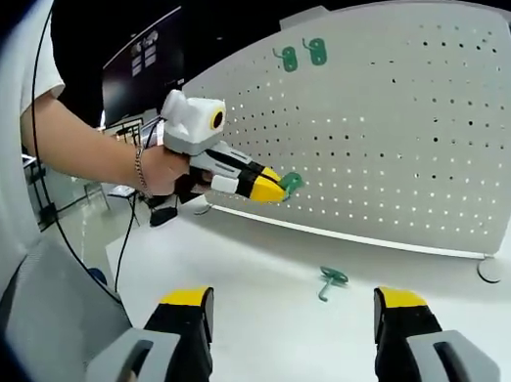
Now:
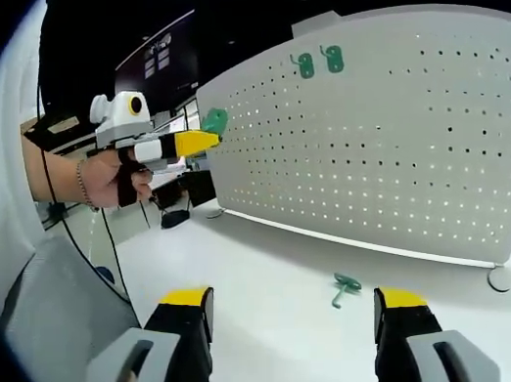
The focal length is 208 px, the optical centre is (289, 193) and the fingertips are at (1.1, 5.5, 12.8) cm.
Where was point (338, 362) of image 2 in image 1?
[328, 357]
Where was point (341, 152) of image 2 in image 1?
[325, 145]
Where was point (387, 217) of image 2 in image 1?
[372, 209]
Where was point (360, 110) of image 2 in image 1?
[345, 102]
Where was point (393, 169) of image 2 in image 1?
[377, 160]
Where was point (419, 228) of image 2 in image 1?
[406, 219]
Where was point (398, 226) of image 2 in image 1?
[385, 217]
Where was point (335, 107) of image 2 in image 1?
[319, 100]
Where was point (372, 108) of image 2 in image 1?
[356, 100]
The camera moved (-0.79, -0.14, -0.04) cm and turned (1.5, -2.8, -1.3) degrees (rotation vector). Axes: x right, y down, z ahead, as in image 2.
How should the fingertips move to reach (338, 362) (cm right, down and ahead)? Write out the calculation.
Same point in image 1: (328, 357)
Lens distortion: too large to triangulate
Estimated depth ≈ 15.6 cm
Right of the camera ≈ 5.0 cm
Down from the camera ≈ 17.6 cm
From the fingertips = (right, down, depth) - fingertips = (5.0, 17.6, 15.6) - (1.1, 5.5, 12.8) = (3.9, 12.1, 2.8) cm
Between the fingers? no
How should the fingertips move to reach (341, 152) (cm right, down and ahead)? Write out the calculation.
Same point in image 1: (325, 145)
Lens distortion: small
With the camera's turn undone = (325, 145) rotated by (-1.5, 2.8, 1.3) degrees = (336, 151)
Disparity in x = 336 - 341 = -5 px, too small to triangulate
Estimated depth ≈ 31.3 cm
Right of the camera ≈ 8.0 cm
Down from the camera ≈ -6.3 cm
From the fingertips = (right, down, depth) - fingertips = (8.0, -6.3, 31.3) - (1.1, 5.5, 12.8) = (6.9, -11.8, 18.5) cm
Between the fingers? no
